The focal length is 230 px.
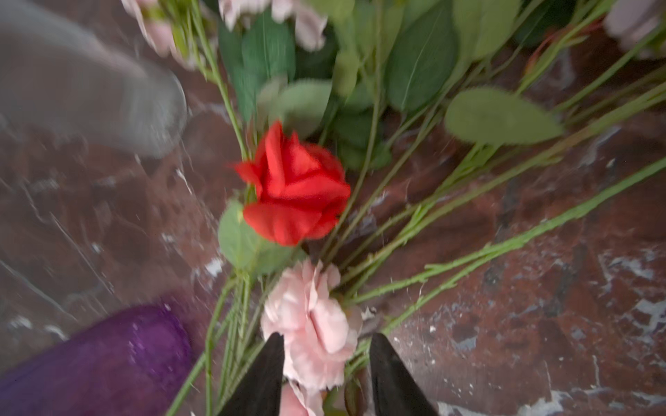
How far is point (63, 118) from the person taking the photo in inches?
6.91

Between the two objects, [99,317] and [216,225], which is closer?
[216,225]

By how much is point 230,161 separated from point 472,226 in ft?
0.72

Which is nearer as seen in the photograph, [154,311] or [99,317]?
[154,311]

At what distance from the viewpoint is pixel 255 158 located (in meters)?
0.15

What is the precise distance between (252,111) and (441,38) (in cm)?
13.6

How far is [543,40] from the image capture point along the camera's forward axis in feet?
0.52

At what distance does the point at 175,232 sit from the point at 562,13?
36.0 centimetres

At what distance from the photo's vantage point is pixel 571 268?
0.16 metres

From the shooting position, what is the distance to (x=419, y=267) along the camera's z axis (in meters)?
0.19

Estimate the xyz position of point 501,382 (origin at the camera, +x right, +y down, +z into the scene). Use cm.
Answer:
(13.3, 12.2, 17.5)

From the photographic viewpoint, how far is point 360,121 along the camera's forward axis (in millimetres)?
184

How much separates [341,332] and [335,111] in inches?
5.95

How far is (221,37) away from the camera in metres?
0.17

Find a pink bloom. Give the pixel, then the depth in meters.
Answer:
(313, 324), 0.149 meters

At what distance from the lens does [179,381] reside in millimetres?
248

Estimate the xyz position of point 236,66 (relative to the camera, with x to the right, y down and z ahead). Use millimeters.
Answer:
(-62, -94, 164)

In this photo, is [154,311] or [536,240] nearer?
[536,240]
